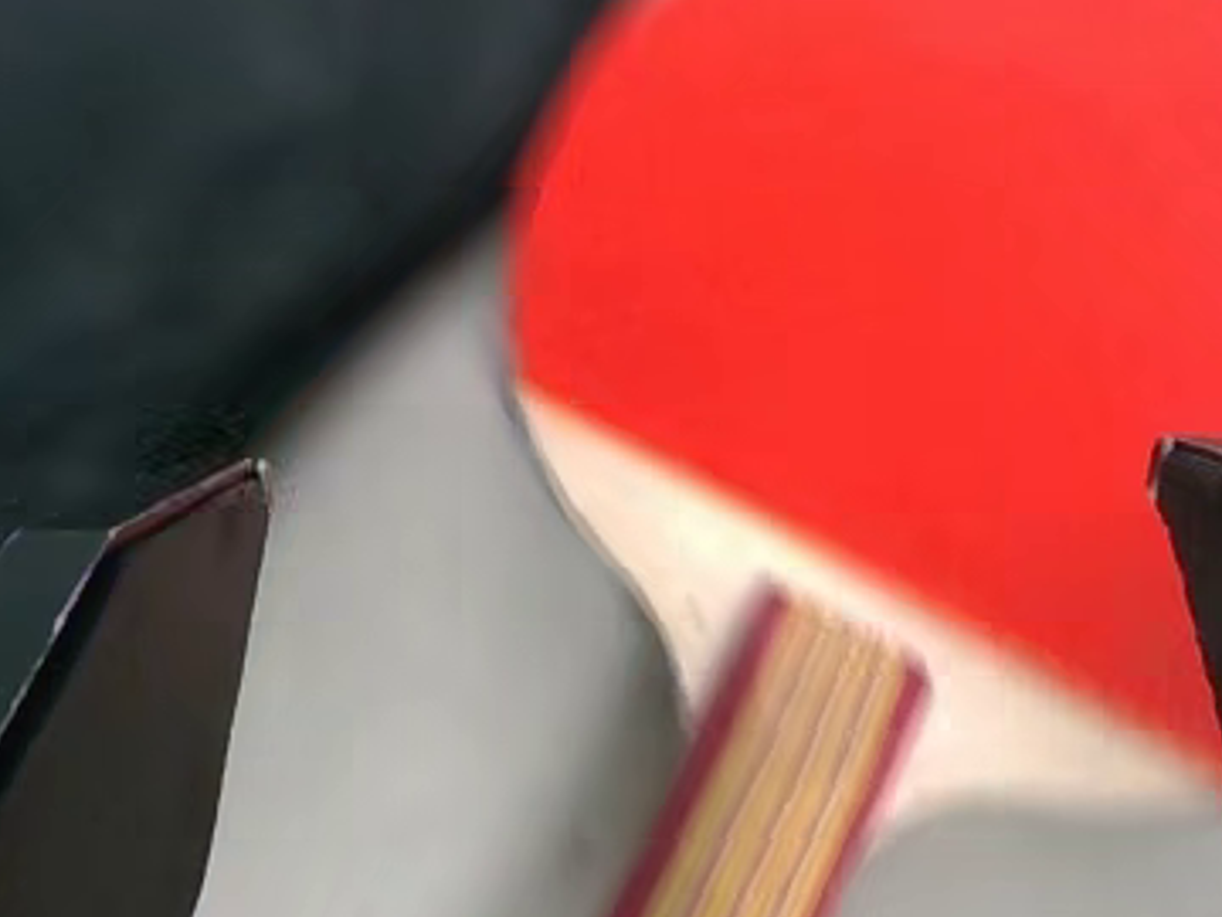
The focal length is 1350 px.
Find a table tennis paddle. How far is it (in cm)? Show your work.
Location: (952, 188)
Opposite edges: (602, 30), (1106, 804)
Size in the image = √((1106 - 602)² + (804 - 30)²) = 924 px
Physical size ≈ 13.6 cm
Depth = focal length · physical size / size in the image = 1350 · 13.6 / 924 = 19.9 cm
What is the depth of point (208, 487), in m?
0.095
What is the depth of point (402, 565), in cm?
19.8
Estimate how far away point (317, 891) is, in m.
0.178
